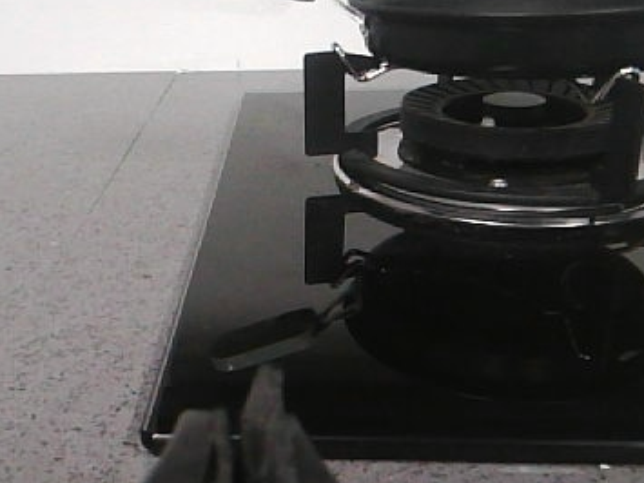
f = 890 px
> what depth is the surface at (x=396, y=44) at
In m, please. Reply in plain English.
Depth: 0.400 m.
> How far does the surface at (x=434, y=233) lie from the point of view of this shot (m)? Reply in plain English.
Around 0.384 m.
> What's the distance from my viewpoint to the surface at (x=17, y=264) (m)? Reply in plain English.
I'd say 0.369 m.
> what is distance of the surface at (x=91, y=451) to the camera
In m, please. Reply in plain English.
The depth is 0.249 m.
